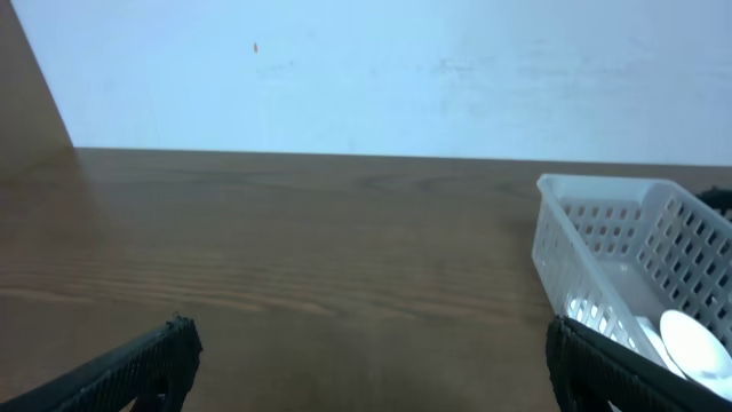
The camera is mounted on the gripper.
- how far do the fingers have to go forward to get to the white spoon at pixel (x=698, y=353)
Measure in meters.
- Approximately 0.130 meters.
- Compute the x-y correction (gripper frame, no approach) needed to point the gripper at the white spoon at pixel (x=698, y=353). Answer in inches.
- You'd move 9.8 inches right and 5.8 inches down.
